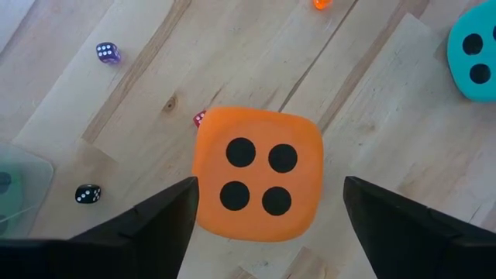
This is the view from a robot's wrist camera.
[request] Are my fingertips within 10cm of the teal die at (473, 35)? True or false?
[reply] false
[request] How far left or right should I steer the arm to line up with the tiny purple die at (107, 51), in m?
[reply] 0.13m left
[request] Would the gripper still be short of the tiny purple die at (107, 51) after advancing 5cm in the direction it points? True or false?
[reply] true
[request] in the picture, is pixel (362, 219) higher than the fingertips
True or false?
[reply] false
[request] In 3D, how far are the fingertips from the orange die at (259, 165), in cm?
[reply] ~4cm
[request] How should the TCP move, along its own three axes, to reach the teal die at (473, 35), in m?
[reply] 0.17m right / 0.07m up / 0.13m forward
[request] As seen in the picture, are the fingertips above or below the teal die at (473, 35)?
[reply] below
